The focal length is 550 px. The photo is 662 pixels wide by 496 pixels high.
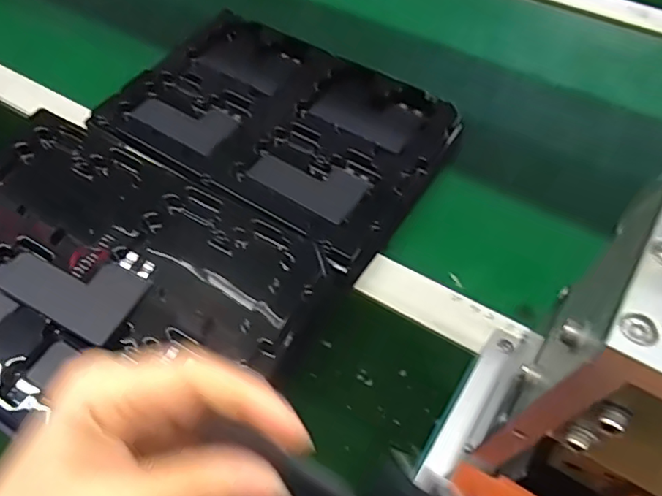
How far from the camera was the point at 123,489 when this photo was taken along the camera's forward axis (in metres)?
0.173

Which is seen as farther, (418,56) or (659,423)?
(418,56)

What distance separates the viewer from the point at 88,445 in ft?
0.571

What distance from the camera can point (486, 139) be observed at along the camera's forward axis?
553 mm

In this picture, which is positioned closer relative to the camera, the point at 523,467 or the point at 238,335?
the point at 523,467

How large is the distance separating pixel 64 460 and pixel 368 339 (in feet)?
0.917

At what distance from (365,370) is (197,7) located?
0.506m

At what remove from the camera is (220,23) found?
577 millimetres

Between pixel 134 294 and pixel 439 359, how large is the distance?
0.226m

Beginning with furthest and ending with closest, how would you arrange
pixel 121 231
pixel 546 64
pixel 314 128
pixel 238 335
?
pixel 546 64
pixel 314 128
pixel 121 231
pixel 238 335

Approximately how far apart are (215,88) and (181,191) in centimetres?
16.8

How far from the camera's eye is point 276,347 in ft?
1.139

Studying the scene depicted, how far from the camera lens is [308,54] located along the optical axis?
569mm

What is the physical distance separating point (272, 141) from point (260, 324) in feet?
0.677

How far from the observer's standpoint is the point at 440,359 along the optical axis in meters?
0.419

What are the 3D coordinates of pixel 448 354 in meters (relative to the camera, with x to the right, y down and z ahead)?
(0.084, 0.079, 0.421)

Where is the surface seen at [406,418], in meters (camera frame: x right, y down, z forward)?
(0.051, 0.120, 0.394)

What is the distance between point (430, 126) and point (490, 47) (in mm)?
187

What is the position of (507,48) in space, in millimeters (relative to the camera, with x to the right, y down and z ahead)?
(188, -217, 644)

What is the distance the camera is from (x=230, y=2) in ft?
2.173

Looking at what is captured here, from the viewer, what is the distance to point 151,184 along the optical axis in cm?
40.7

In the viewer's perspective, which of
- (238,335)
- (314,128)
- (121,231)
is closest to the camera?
(238,335)

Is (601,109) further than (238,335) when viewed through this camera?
Yes
